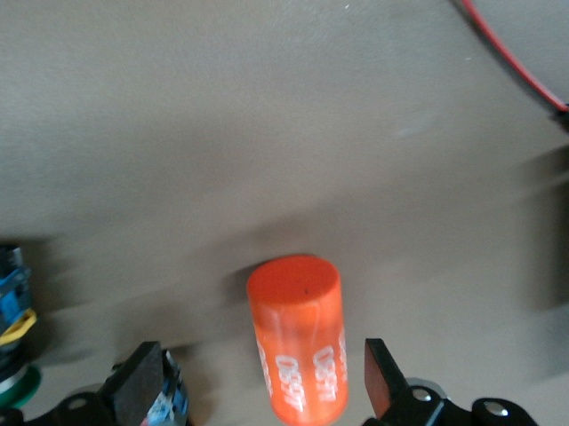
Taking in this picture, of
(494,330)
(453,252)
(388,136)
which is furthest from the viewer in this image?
(494,330)

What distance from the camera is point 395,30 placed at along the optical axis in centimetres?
15.4

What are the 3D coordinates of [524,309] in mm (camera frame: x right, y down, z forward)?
(163, 63, 234)

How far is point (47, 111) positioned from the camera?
144mm

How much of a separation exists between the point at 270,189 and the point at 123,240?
7.8cm

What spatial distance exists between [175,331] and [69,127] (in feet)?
0.389

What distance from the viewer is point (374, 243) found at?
19.5 centimetres

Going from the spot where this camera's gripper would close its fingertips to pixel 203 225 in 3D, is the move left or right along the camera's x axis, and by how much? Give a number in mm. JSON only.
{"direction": "left", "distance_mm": 32}

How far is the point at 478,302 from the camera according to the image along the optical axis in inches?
8.83

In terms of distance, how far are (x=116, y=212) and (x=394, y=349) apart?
0.188 metres

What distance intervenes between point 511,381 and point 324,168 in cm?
23.0

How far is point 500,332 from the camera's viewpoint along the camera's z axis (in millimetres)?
238

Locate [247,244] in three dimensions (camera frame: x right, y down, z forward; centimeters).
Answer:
(-2.1, 1.5, 18.3)

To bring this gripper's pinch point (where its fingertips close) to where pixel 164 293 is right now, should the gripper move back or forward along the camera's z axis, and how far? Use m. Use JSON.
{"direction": "forward", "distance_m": 0.021}

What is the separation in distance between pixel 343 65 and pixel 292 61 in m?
0.023

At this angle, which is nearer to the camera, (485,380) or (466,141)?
(466,141)

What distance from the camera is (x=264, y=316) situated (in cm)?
15.8

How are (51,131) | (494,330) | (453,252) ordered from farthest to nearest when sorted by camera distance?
(494,330) → (453,252) → (51,131)

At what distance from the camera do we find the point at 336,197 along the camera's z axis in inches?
7.11

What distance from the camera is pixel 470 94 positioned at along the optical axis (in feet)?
0.559

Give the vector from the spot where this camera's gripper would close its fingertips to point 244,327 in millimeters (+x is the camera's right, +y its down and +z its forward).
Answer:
(-15, 3, 38)

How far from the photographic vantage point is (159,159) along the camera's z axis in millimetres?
159

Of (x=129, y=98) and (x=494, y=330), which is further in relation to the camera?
(x=494, y=330)

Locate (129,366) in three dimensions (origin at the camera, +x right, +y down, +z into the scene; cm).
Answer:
(-5.8, 5.5, 12.6)

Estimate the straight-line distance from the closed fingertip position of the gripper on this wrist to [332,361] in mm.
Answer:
34

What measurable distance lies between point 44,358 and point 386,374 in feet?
0.605

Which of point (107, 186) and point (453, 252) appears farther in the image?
point (453, 252)
